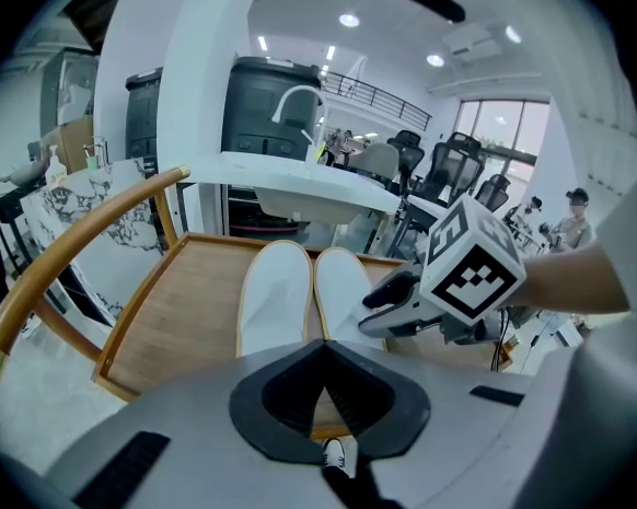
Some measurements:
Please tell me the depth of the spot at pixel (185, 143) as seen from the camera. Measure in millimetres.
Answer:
468 mm.
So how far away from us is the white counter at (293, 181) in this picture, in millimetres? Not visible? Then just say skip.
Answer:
398 mm.
